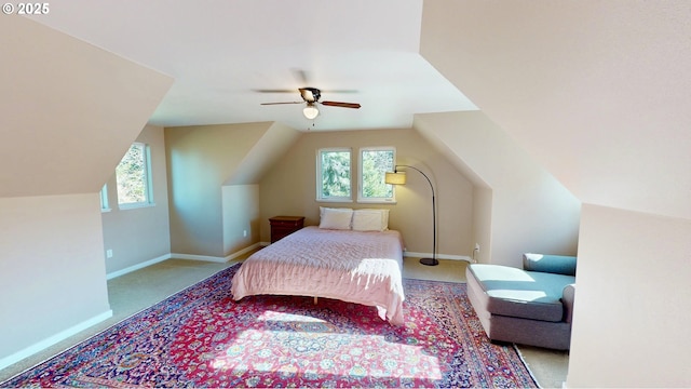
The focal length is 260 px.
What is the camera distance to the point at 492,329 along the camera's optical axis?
2244 mm

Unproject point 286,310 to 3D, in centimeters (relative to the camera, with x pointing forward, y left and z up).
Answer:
(286, 64, -127)

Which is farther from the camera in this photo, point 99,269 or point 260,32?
point 99,269

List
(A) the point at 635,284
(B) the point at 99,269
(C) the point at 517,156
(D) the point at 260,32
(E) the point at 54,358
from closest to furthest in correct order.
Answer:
(A) the point at 635,284, (D) the point at 260,32, (E) the point at 54,358, (B) the point at 99,269, (C) the point at 517,156

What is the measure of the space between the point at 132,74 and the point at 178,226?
11.0 feet

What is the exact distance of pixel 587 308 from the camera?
1.33 meters

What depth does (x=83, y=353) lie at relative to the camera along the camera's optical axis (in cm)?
215

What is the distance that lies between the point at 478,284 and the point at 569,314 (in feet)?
2.22

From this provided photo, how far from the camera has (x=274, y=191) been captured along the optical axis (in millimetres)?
5484

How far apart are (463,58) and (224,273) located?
4.02 m

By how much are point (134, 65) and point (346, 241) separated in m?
2.92

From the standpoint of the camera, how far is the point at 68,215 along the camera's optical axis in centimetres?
250

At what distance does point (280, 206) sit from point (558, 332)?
465 centimetres

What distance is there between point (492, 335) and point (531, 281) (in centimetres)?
68

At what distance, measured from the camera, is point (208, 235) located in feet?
15.0

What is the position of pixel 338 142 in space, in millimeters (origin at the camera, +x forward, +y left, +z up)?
(5086, 136, 1016)

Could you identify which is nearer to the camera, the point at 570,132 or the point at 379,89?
the point at 570,132

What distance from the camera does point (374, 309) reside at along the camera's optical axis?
293 cm

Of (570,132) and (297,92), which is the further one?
(297,92)

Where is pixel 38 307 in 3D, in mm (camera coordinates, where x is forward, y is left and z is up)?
(2275, 2665, -979)

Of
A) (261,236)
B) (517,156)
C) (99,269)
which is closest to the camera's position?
(99,269)

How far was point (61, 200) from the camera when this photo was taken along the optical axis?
2445mm

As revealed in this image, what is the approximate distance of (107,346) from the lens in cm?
225
